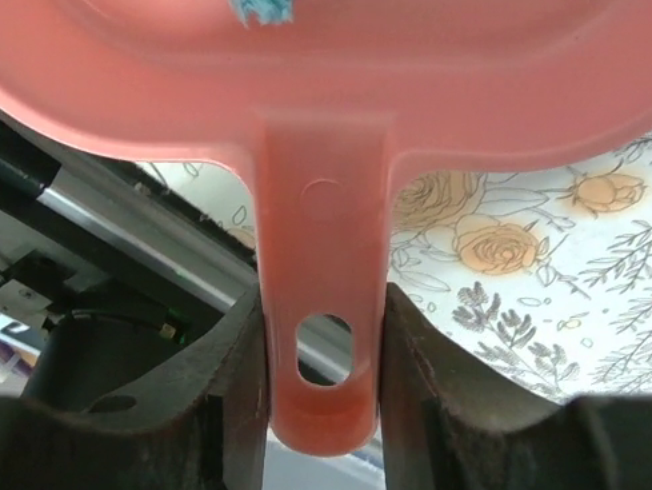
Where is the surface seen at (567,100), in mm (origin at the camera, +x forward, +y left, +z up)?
(108, -46, 27)

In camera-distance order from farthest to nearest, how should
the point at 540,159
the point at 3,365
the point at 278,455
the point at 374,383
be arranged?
the point at 278,455 > the point at 3,365 > the point at 374,383 > the point at 540,159

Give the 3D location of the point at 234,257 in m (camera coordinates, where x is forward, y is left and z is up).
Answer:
(0.223, 0.035, -0.004)

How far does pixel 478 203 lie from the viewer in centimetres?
17.8

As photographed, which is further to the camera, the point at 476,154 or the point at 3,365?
the point at 3,365

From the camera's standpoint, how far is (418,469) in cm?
7.6

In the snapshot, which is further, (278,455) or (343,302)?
(278,455)

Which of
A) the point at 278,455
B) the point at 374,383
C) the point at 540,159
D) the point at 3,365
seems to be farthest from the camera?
the point at 278,455

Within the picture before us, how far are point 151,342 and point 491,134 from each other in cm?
15.6

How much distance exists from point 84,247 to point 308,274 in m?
0.121

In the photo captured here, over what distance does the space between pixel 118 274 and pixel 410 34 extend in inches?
5.65

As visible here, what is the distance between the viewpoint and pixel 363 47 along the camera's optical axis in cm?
12.2

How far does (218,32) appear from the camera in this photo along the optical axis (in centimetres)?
12.3

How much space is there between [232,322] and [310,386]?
0.030 metres

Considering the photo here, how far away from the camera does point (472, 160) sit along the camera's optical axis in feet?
0.349

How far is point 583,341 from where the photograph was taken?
234 millimetres

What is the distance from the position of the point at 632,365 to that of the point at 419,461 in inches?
8.23

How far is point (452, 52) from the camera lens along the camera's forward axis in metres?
0.121

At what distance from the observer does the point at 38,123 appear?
102 millimetres

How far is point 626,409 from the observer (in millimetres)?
34

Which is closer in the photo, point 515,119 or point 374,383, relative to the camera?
point 515,119

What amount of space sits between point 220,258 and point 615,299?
148 millimetres

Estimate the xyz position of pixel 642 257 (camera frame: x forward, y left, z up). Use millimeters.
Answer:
(190, -105, -4)
